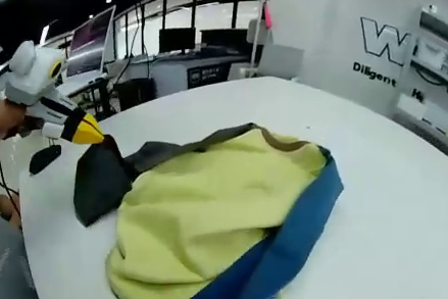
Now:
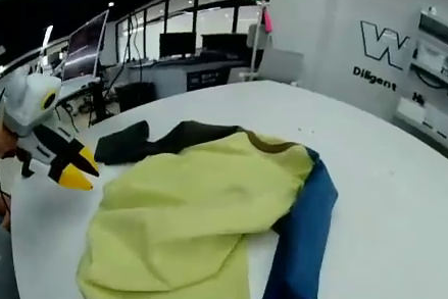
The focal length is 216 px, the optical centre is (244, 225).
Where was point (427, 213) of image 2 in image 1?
[427, 208]
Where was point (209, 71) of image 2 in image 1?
[210, 67]
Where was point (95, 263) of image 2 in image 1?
[127, 258]
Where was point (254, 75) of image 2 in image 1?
[255, 70]
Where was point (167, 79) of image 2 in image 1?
[168, 74]
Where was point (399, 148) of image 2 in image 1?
[400, 145]
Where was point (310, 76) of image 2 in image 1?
[311, 71]
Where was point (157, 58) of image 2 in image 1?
[157, 54]
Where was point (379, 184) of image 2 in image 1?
[383, 180]
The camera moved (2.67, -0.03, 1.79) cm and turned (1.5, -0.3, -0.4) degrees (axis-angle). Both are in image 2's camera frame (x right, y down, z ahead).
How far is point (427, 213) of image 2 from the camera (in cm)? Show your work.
Same point in image 1: (427, 208)
Lens distortion: too large to triangulate
Depth ≈ 29.4 cm
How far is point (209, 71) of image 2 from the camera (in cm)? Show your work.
Same point in image 1: (210, 67)
Lens distortion: too large to triangulate
Depth ≈ 182.7 cm
